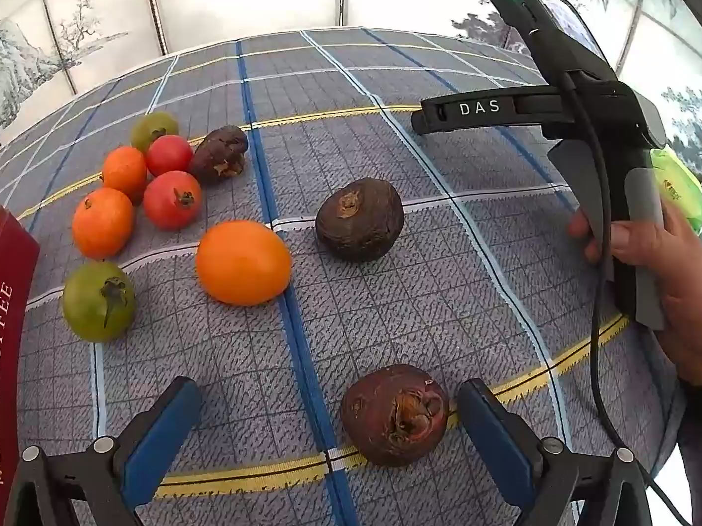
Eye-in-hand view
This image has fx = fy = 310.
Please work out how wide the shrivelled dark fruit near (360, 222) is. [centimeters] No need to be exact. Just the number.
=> 4
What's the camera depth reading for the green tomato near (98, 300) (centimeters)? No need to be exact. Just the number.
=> 10
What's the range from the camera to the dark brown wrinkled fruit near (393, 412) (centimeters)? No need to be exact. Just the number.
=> 9
